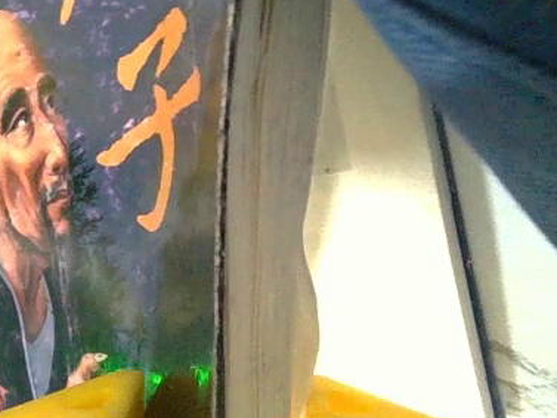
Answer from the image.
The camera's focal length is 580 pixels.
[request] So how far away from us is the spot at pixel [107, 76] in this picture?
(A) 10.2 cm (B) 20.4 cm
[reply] (A) 10.2 cm
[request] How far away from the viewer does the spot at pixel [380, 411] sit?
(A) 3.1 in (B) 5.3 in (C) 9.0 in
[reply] (A) 3.1 in
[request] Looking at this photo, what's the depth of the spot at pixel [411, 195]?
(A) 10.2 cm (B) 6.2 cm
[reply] (A) 10.2 cm
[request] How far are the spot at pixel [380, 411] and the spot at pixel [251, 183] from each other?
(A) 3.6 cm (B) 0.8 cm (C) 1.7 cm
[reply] (A) 3.6 cm
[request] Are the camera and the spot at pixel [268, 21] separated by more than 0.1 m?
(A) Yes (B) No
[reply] (B) No
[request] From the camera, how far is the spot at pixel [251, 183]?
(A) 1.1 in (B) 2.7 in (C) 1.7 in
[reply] (B) 2.7 in
